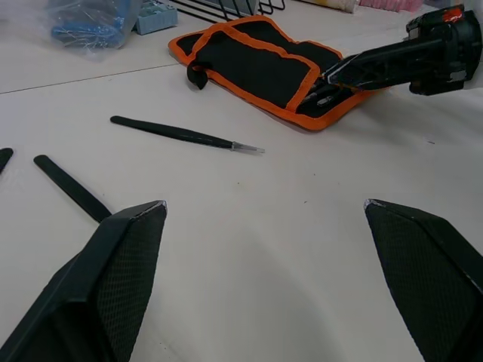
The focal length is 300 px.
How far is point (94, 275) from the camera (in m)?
0.059
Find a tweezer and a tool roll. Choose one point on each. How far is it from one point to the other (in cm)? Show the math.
Tweezer: pixel (168, 131), depth: about 23.1 cm
Tool roll: pixel (272, 71), depth: about 28.4 cm
Difference across the image: about 10.9 cm
Depth difference = 28.4 - 23.1 = 5.3 cm
Straight-line distance = sqrt(difference across the image^2 + depth difference^2) = sqrt(10.9^2 + 5.3^2) = 12.1 cm
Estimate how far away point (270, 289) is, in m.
0.148
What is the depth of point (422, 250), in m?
0.072
